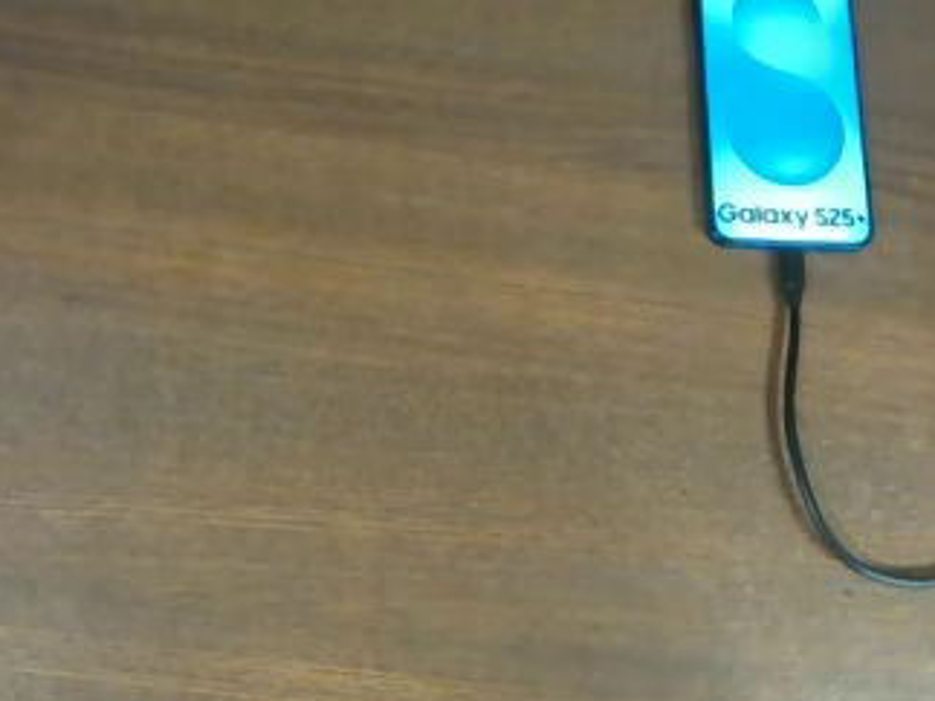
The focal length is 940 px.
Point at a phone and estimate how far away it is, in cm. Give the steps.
Location: (780, 59)
Edge pixels: (705, 93), (858, 86)
Apparent size = √((858 - 705)² + (93 - 86)²) = 153 px
Real size ≈ 7.3 cm
Distance = focal length · real size / apparent size = 940 · 7.3 / 153 = 44.8 cm
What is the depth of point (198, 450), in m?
0.369
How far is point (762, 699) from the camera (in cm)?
38.4
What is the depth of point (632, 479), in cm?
39.2
